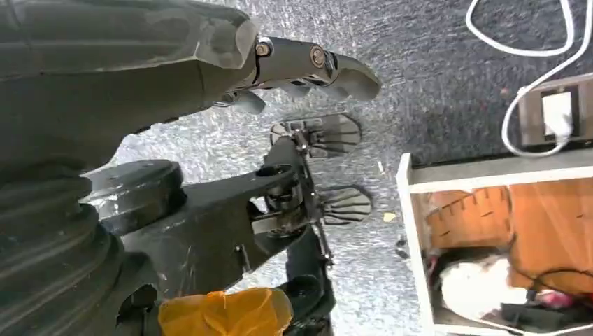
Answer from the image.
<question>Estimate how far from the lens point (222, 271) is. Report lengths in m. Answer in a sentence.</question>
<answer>The distance between the lens and point (222, 271) is 0.303 meters.</answer>
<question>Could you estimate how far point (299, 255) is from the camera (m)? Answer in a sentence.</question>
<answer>In camera coordinates, point (299, 255) has a depth of 0.488 meters.</answer>
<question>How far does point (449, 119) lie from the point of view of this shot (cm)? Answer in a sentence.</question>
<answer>The camera sees point (449, 119) at a depth of 60.7 centimeters.</answer>
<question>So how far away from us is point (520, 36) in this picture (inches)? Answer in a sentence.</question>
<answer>Relative to the camera, point (520, 36) sits at a depth of 20.3 inches.</answer>
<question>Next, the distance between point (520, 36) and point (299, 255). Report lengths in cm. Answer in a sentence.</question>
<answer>Point (299, 255) lies at a distance from point (520, 36) of about 53.8 centimeters.</answer>
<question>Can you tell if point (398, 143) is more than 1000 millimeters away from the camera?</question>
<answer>No</answer>
